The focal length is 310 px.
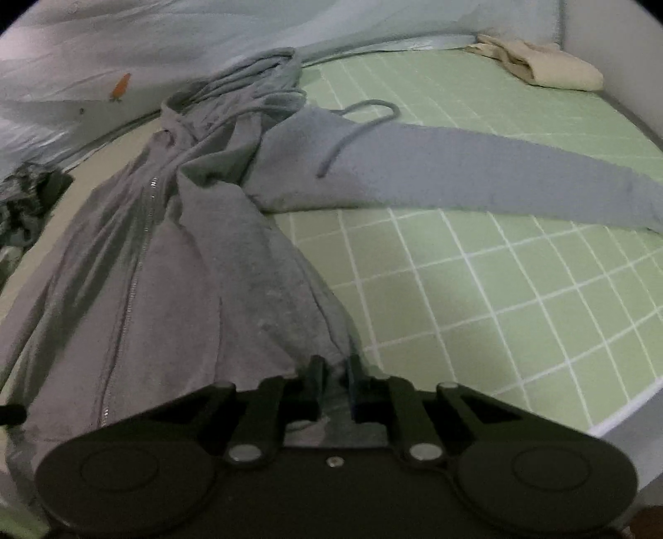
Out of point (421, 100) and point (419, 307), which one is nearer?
point (419, 307)

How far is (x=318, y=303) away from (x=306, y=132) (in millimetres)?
218

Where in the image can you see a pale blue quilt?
[166, 37]

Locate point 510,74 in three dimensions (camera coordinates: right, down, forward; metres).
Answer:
(0.306, -0.371, 0.388)

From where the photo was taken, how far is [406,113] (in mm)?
327

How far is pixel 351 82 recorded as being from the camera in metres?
0.41

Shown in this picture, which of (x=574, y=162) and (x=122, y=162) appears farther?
(x=122, y=162)

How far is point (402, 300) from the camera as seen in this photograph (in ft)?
0.64

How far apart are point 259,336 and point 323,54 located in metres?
0.57

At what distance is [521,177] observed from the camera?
0.24 m

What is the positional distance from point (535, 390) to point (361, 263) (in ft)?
0.47

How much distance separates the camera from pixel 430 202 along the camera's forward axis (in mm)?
240

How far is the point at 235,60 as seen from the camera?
1.479 ft

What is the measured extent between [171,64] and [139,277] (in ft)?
1.57

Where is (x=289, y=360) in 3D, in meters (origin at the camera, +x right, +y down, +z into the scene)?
(-0.023, 0.036, 0.142)

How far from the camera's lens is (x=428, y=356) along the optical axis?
17.3cm

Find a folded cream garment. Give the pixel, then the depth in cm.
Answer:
[545,66], 33.0 cm

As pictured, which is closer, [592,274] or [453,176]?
[592,274]

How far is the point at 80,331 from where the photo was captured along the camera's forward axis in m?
0.21

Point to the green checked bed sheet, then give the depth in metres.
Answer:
(498, 290), 0.188 metres
